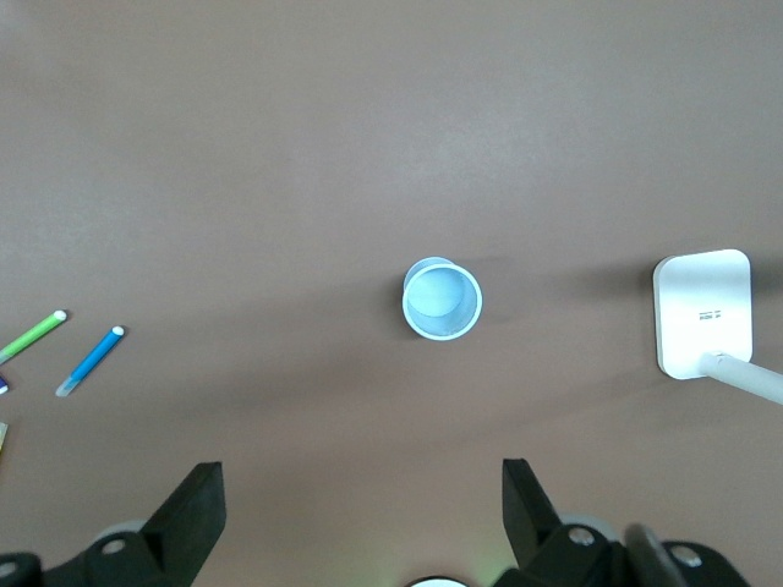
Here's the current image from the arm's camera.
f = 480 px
how far the blue cup @ 442,294 from the blue marker @ 96,355
Measure in cm.
=> 48.0
Grasp planning: width of the blue cup @ 442,294? Measure in cm.
=> 9.3
